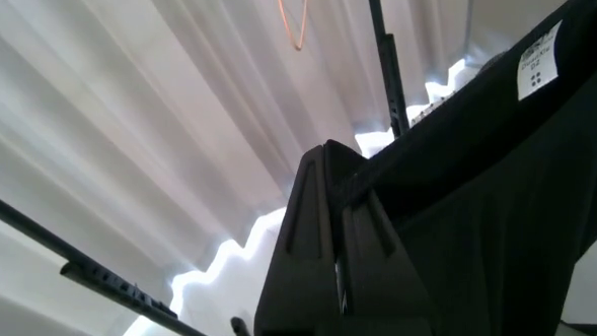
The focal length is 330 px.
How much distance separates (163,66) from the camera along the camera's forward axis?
0.949 m

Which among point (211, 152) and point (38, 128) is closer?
point (38, 128)

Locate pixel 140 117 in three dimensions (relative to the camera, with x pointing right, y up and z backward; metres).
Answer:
(-0.470, 0.151, -0.980)

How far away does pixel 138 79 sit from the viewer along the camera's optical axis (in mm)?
929

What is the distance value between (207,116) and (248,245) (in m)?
0.565

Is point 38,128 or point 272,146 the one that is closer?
point 38,128

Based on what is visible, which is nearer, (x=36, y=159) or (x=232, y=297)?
(x=36, y=159)

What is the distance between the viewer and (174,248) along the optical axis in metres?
1.268

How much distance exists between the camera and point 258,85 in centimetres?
114.7

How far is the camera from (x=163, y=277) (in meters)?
1.292

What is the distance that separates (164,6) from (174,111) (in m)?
0.299

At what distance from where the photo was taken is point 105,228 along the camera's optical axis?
3.564ft

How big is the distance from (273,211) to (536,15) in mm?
1349

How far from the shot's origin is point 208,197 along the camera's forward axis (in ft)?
4.084

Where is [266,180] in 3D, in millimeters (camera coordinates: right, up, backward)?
(-131, -50, -1356)

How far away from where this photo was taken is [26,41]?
76.4cm

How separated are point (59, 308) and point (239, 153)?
2.648 feet

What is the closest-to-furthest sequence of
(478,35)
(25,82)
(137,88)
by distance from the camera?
(25,82) < (137,88) < (478,35)

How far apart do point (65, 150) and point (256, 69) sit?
2.028 feet

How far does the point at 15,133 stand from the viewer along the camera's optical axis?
83.8 centimetres

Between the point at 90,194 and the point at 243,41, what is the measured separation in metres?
0.673

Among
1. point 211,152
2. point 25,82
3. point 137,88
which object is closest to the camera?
point 25,82

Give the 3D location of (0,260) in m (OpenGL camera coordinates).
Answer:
(-0.861, -0.267, -0.949)
